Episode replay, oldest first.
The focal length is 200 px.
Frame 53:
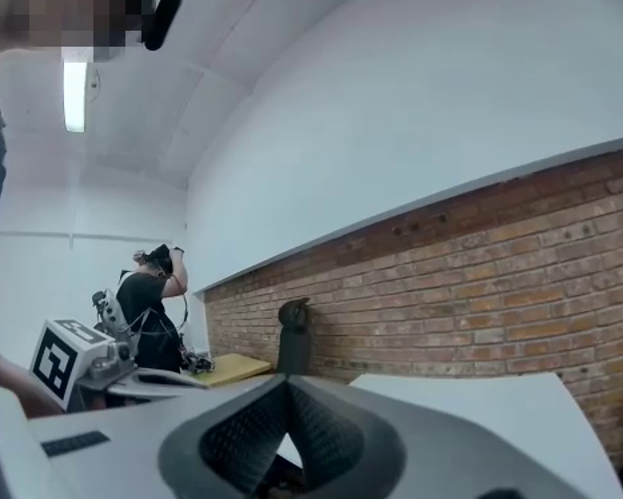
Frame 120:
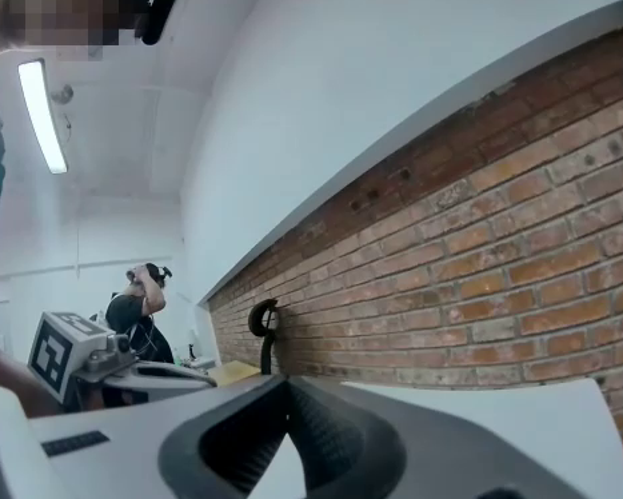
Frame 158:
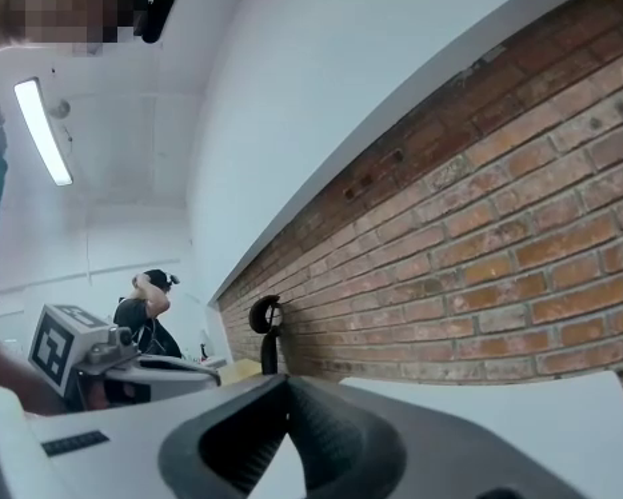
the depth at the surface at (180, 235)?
The surface at (180, 235) sits about 2.315 metres away.

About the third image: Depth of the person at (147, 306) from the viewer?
Maybe 0.867 metres.

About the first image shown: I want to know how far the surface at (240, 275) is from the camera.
1.574 metres, roughly.

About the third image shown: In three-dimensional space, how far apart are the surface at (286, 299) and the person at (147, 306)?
I get 0.766 metres.

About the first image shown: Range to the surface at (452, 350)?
I'd say 0.614 metres.

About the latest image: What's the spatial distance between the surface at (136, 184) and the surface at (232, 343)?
I'd say 2.207 metres.

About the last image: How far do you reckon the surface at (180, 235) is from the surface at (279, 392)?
I get 2.783 metres.

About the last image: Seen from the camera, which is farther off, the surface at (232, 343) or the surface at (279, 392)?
The more distant is the surface at (232, 343).

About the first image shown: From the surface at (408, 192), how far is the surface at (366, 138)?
Looks like 0.322 metres.

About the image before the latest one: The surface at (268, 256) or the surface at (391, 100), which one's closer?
The closer one is the surface at (391, 100).

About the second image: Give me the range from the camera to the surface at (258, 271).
It's roughly 1.173 metres from the lens.

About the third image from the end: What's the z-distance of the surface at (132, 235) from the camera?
1.748 metres from the camera.

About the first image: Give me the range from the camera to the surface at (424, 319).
Estimated at 0.707 metres.

